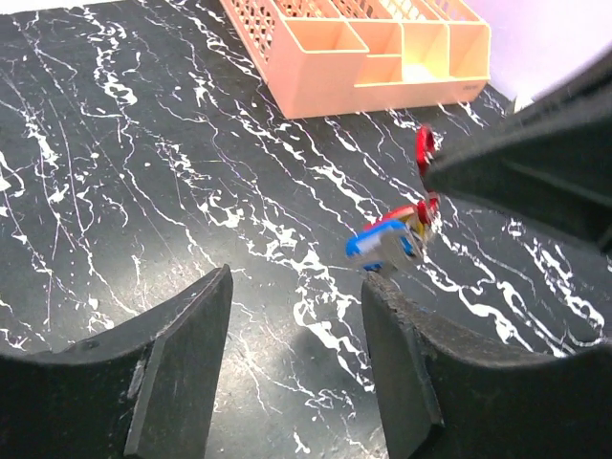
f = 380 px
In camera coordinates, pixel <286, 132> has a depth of 43.8 cm.
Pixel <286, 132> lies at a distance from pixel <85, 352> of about 39.6 cm.
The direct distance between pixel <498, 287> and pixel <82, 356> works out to 40.3 cm.
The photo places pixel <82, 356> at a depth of 6.5 cm.
